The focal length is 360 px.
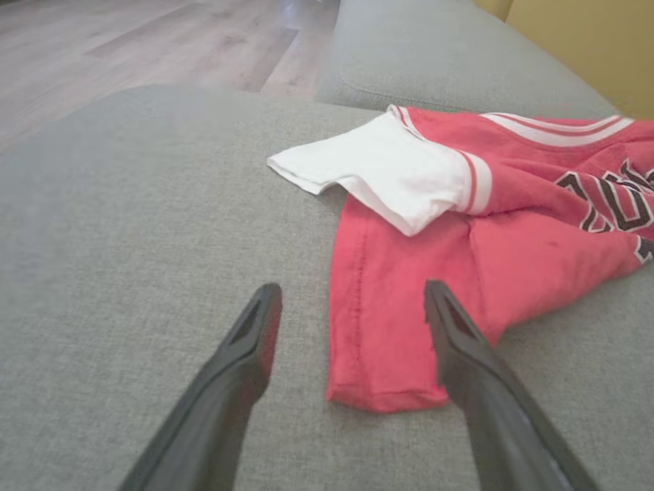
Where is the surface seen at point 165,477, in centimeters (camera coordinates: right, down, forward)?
(-2.5, 3.6, 5.5)

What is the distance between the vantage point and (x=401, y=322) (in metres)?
0.17

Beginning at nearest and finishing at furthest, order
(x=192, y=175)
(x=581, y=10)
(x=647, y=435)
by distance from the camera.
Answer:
(x=647, y=435), (x=192, y=175), (x=581, y=10)

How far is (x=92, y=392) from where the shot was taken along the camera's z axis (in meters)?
0.15

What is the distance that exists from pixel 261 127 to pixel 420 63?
404 millimetres

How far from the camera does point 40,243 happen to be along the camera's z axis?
0.20 meters

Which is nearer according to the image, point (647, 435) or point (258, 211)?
point (647, 435)

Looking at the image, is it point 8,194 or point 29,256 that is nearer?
point 29,256

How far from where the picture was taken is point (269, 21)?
2228 millimetres

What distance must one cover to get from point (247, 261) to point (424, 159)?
0.416ft

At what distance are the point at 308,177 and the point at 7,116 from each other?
122.6 cm

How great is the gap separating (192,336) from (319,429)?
7.0cm

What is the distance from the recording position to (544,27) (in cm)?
103.5

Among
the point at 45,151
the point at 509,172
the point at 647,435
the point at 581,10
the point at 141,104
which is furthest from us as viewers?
the point at 581,10

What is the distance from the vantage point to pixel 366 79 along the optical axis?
1.865 feet

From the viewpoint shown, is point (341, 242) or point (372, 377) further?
point (341, 242)

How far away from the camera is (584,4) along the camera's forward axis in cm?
85.7

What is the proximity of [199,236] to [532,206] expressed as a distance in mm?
206

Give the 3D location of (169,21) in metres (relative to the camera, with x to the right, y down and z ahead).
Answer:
(-0.817, -1.163, 1.950)

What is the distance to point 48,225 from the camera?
0.21m

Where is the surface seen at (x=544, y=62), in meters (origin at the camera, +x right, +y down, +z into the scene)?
(0.460, -0.389, 0.741)

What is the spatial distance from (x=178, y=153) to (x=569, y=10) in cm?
114.2

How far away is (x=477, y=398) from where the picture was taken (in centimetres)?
6.9
